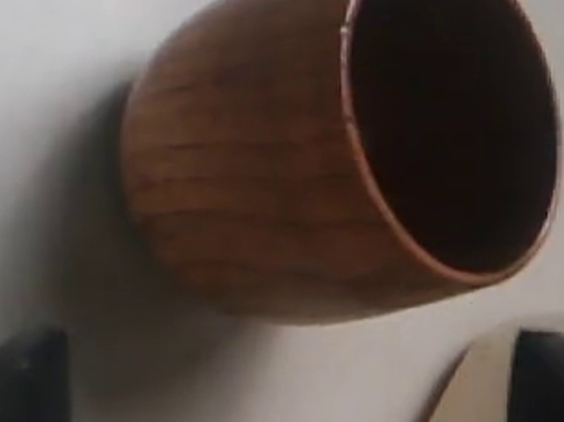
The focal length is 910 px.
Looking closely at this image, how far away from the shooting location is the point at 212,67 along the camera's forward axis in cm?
16.2

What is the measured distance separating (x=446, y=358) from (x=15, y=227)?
136 millimetres

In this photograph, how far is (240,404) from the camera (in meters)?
0.213

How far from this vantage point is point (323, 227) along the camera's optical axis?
15.0 centimetres

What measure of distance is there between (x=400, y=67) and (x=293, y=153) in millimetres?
64

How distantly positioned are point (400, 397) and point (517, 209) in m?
0.087

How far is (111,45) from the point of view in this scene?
0.669 feet

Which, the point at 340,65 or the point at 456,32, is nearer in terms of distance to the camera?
the point at 340,65

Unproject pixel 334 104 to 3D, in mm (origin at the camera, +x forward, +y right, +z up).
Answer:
(143, 8, 17)

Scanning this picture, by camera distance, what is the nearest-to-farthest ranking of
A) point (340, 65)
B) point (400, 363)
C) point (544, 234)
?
point (340, 65) < point (544, 234) < point (400, 363)

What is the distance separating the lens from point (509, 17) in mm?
183

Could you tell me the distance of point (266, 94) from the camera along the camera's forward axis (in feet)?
0.498

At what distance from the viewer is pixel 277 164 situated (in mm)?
151

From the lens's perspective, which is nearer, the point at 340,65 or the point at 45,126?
the point at 340,65

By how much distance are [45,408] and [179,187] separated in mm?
67

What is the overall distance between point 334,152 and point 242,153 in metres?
0.019

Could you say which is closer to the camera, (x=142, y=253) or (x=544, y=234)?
(x=544, y=234)

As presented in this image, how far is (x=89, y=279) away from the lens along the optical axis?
0.629 feet

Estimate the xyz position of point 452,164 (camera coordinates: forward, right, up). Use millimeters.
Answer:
(199, 37, 10)

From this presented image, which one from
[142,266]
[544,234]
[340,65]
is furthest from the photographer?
[142,266]

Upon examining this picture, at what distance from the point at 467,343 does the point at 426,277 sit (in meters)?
0.128

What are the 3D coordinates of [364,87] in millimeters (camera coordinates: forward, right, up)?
(210, 19, 29)

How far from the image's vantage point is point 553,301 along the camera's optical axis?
0.309 metres
